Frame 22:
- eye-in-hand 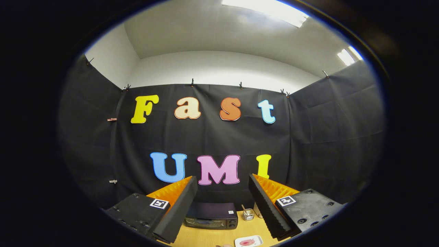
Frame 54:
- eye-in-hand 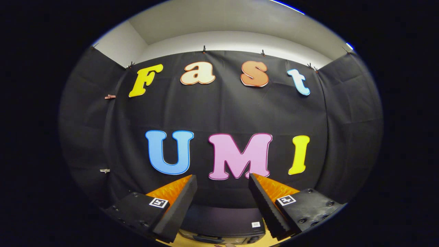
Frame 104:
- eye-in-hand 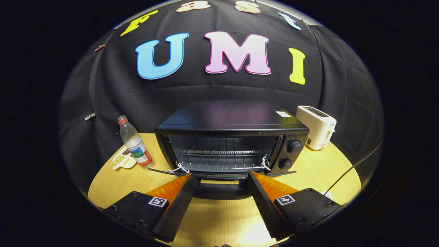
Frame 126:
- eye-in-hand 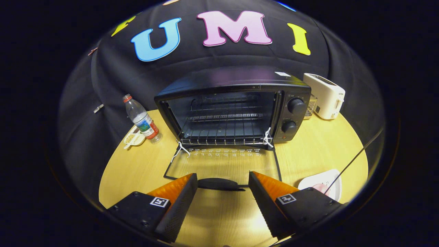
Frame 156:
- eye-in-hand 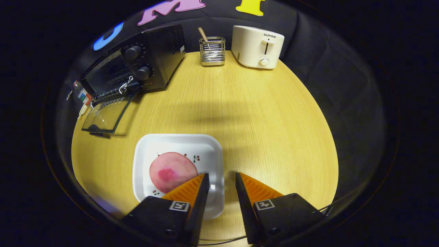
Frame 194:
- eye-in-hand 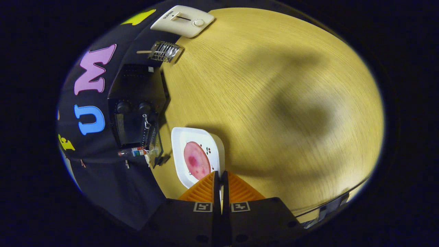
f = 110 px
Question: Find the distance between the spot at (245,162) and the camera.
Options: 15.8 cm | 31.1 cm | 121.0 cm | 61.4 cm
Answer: 15.8 cm

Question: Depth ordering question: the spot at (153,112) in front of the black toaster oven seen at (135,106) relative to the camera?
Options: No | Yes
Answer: No

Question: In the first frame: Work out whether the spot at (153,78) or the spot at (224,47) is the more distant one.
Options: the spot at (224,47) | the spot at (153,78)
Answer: the spot at (224,47)

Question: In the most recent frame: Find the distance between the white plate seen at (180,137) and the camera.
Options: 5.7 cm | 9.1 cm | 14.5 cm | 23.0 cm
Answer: 23.0 cm

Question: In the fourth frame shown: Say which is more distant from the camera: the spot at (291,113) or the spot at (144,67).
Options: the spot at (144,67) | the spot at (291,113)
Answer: the spot at (144,67)

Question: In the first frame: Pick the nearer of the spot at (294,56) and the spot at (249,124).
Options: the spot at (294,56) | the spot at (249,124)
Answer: the spot at (249,124)

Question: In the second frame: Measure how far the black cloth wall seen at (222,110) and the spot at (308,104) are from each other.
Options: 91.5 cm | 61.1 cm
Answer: 61.1 cm

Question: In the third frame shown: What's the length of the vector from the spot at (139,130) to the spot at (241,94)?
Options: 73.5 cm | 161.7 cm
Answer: 73.5 cm

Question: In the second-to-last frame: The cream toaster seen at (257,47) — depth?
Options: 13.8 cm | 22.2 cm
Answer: 22.2 cm

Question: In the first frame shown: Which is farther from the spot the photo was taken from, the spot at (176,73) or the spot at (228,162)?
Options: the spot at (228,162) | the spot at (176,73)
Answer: the spot at (176,73)

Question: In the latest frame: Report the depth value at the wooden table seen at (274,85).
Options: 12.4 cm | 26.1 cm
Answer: 12.4 cm

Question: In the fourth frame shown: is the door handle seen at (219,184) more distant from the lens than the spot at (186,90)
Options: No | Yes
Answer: Yes

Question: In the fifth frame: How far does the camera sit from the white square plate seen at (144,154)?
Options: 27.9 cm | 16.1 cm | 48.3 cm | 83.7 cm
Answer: 16.1 cm

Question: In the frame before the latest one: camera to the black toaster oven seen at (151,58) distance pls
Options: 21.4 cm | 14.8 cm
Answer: 14.8 cm

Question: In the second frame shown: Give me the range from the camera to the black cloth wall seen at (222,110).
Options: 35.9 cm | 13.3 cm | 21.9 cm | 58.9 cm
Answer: 58.9 cm

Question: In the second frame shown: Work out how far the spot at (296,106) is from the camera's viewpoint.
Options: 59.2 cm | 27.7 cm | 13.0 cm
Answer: 59.2 cm

